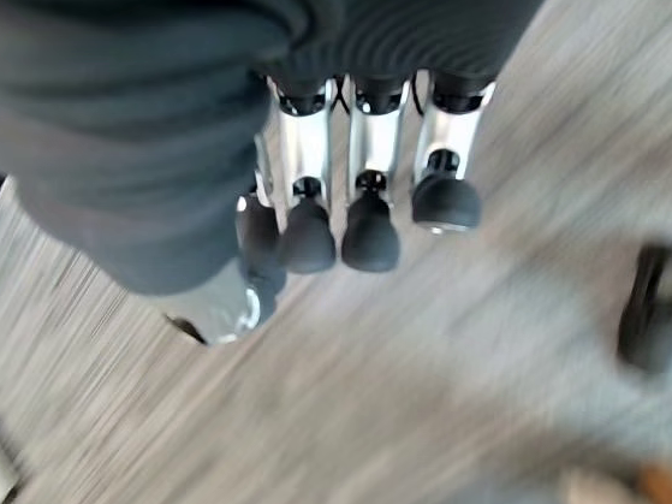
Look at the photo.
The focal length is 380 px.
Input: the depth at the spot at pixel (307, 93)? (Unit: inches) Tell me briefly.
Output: Maybe 4.6 inches.
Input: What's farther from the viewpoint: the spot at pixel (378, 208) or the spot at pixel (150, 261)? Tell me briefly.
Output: The spot at pixel (378, 208).
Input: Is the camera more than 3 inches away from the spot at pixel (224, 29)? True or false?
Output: False.
